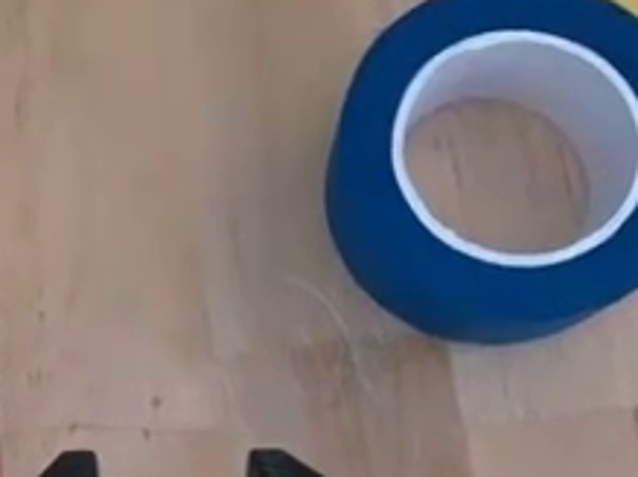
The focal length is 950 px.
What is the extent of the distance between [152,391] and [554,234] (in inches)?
3.23

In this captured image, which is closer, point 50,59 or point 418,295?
point 418,295

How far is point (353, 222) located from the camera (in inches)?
6.67

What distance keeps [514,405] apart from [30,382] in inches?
3.60

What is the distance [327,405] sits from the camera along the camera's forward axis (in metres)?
0.182

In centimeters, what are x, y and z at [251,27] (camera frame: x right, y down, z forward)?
(-1.5, -4.3, 20.3)

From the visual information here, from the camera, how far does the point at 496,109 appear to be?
0.201 meters

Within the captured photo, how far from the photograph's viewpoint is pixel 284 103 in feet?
0.651

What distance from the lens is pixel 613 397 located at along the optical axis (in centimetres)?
18.7

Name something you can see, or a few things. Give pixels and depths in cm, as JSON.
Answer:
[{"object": "blue tape", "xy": [371, 170], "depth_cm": 17.0}]

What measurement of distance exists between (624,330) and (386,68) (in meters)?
0.066

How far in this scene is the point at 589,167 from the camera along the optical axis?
0.194 m

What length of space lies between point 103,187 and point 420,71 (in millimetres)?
64

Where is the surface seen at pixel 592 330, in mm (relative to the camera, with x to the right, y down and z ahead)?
(49, 18, 190)

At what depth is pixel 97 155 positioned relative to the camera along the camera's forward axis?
0.632 ft

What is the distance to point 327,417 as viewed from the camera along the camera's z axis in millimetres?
182

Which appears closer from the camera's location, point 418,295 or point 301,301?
point 418,295
